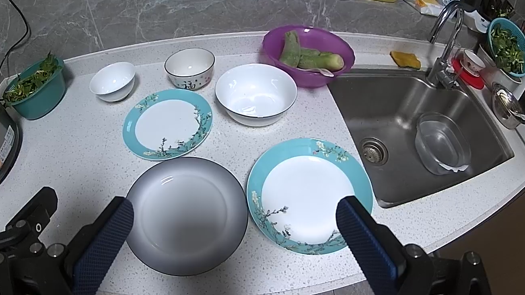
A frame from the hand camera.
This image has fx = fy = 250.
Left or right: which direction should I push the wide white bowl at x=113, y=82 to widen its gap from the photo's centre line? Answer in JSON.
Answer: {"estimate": "left"}
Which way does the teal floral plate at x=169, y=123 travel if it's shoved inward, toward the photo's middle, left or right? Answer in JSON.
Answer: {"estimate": "right"}
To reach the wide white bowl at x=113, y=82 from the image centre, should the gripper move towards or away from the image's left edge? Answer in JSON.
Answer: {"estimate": "towards"}
